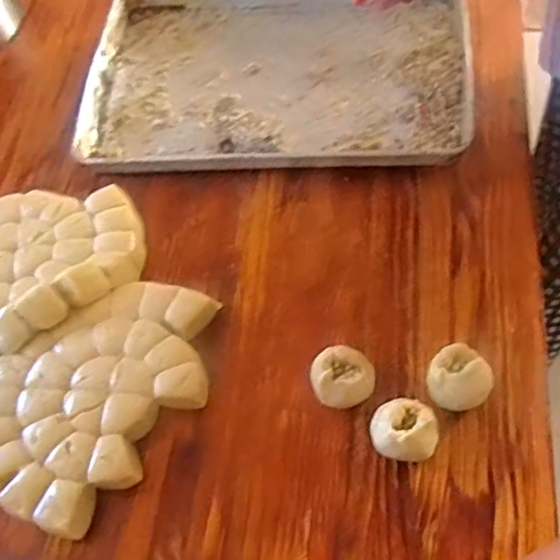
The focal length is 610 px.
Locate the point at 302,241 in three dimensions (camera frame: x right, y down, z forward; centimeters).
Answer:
(3.9, -4.9, 88.4)

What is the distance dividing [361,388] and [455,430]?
12.4cm

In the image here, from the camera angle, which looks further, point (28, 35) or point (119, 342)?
point (28, 35)

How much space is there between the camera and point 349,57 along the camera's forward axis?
1096 mm

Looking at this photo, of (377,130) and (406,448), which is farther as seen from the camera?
(377,130)

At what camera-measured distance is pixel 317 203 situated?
0.916 m

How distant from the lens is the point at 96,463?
2.268 feet

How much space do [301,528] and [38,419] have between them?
0.345 meters

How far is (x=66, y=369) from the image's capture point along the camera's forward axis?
30.74 inches

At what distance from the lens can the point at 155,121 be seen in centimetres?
106.6

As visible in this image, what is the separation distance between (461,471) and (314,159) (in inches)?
19.81

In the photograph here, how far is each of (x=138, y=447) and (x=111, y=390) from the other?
0.078 meters

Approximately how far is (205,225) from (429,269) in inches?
13.25

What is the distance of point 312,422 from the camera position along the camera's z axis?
2.393 feet

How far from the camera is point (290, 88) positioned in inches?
42.39

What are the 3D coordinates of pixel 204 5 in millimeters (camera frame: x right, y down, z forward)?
(-125, -484, 1193)

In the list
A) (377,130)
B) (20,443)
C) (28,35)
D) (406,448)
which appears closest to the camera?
(406,448)

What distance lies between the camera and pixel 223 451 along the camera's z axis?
0.725m

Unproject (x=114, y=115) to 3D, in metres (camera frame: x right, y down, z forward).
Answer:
(-0.263, -0.261, 1.082)

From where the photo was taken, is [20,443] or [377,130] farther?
[377,130]

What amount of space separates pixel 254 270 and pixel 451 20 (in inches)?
23.28

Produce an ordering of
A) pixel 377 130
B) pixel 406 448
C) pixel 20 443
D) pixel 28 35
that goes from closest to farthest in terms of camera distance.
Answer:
pixel 406 448
pixel 20 443
pixel 377 130
pixel 28 35

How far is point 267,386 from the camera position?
2.517 feet
